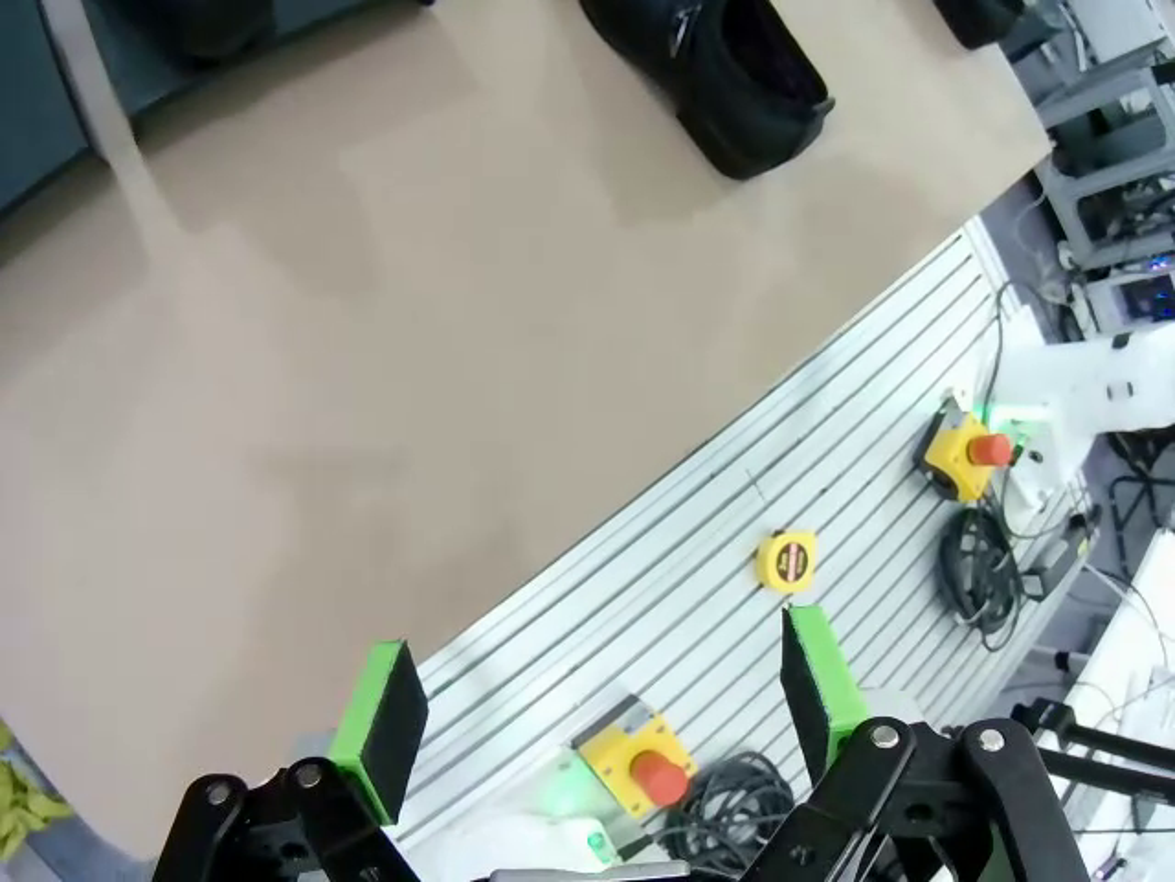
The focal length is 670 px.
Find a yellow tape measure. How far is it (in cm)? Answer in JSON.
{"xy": [788, 561], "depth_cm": 62.2}
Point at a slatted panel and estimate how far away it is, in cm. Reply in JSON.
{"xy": [735, 533], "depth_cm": 62.7}
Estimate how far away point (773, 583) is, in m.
0.613
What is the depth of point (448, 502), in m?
0.397
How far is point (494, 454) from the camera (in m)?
0.408
